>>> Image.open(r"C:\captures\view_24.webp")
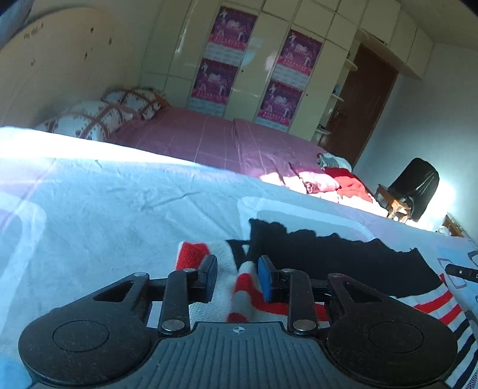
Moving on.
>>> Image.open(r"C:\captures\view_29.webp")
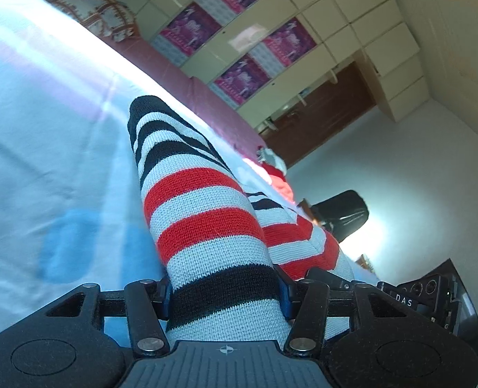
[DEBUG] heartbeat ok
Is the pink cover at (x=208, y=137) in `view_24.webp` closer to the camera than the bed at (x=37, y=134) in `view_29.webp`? nope
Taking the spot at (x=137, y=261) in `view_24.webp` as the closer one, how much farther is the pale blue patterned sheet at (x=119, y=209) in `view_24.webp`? 0.037 meters
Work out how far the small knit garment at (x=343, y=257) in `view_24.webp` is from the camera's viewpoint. 0.253 meters
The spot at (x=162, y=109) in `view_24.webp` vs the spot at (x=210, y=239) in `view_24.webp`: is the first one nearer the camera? nope
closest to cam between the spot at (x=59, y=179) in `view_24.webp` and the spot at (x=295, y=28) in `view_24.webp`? the spot at (x=59, y=179) in `view_24.webp`
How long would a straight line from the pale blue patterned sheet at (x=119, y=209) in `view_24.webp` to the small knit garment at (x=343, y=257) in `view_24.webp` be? 0.263 meters
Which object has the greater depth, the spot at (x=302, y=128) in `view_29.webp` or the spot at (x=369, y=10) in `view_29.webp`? the spot at (x=302, y=128) in `view_29.webp`
